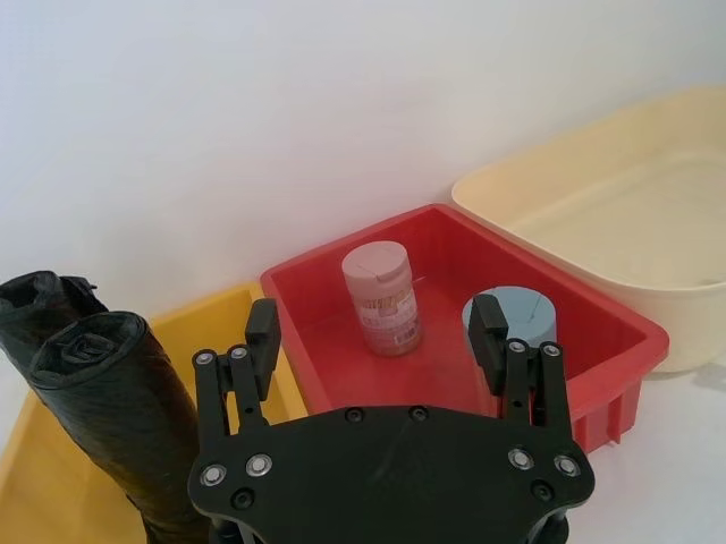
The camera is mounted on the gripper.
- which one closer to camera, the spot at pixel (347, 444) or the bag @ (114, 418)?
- the spot at pixel (347, 444)
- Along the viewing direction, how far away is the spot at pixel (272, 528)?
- 9.3 cm
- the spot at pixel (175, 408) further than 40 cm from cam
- no
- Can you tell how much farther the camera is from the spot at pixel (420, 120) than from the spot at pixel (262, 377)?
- 29.1 cm
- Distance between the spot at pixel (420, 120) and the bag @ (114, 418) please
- 37.5 cm
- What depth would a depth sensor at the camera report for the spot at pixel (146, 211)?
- 34.9 cm
